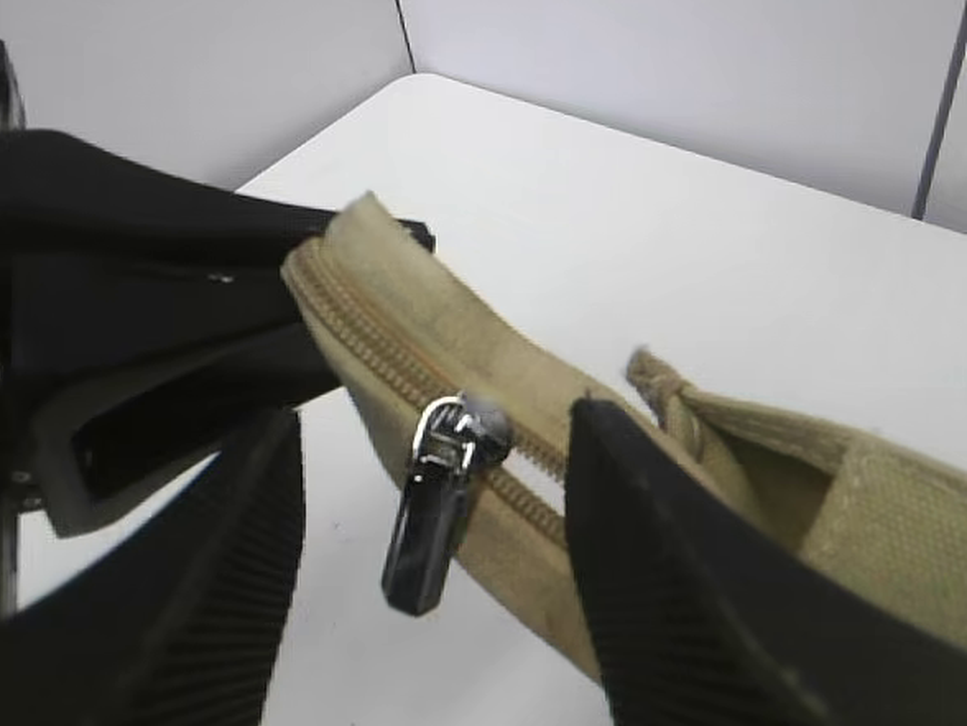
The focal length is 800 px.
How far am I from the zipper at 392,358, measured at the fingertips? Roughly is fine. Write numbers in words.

Two centimetres

